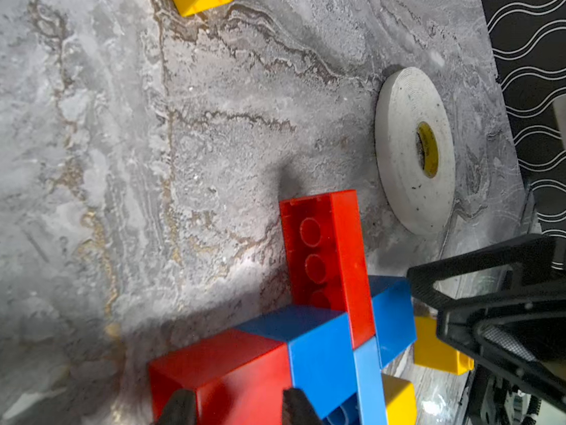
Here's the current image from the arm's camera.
the white disc located at (414, 138) lateral side: Right
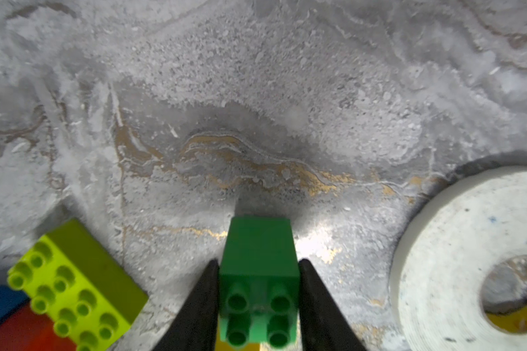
the green brick located at (77, 286) lateral side: Left
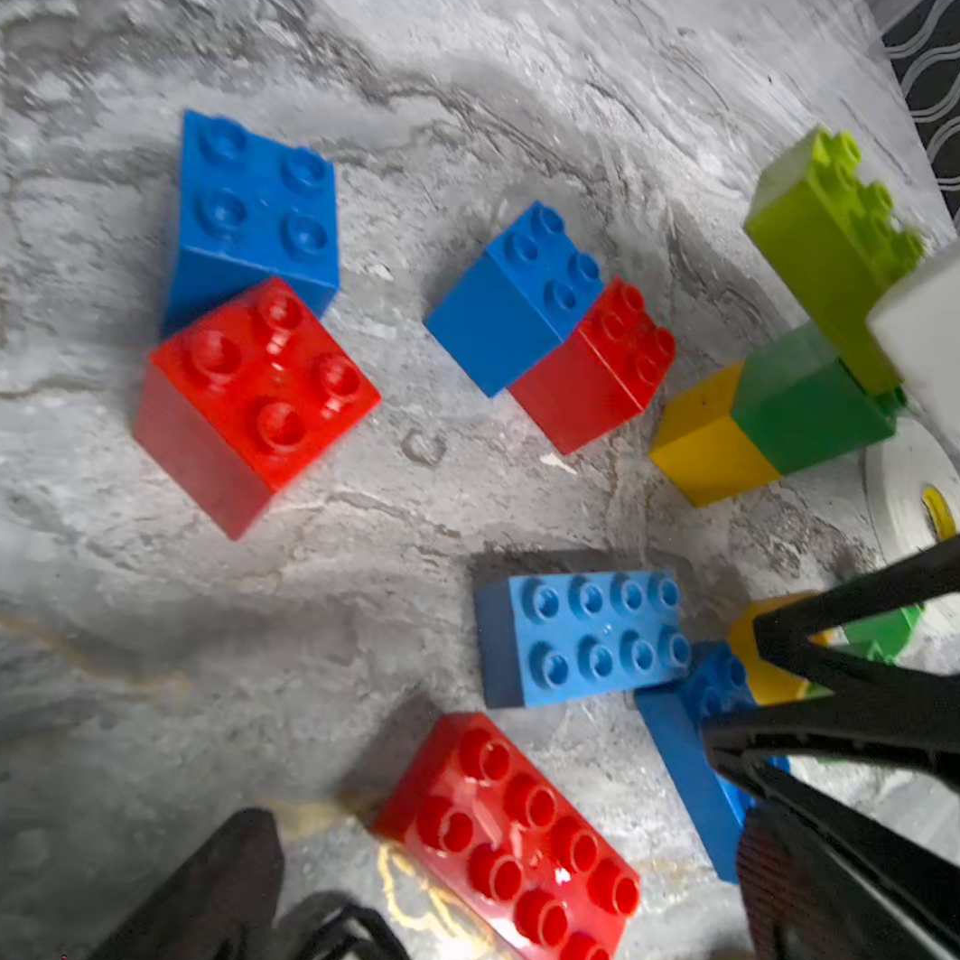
the yellow brick located at (706, 453) lateral side: Right
